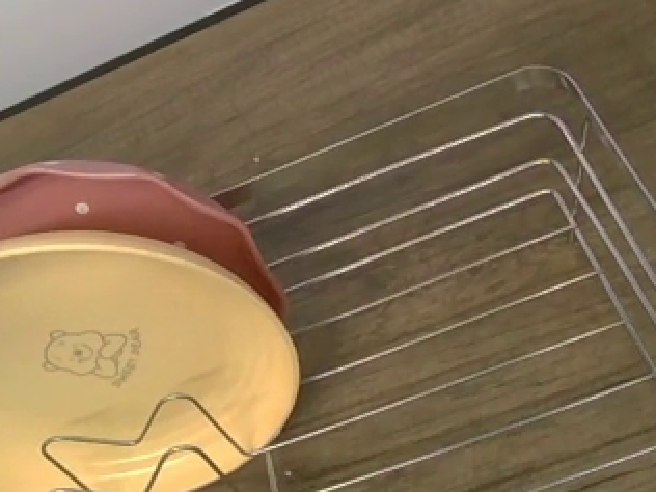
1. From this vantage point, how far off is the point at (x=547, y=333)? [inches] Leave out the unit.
17.5
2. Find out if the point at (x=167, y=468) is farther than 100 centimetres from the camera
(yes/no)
No.
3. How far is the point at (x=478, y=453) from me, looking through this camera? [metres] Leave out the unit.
0.424
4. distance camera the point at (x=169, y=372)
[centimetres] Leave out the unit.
40.5
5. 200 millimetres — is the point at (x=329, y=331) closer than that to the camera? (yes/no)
No.
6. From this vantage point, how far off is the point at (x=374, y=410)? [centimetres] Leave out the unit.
45.0
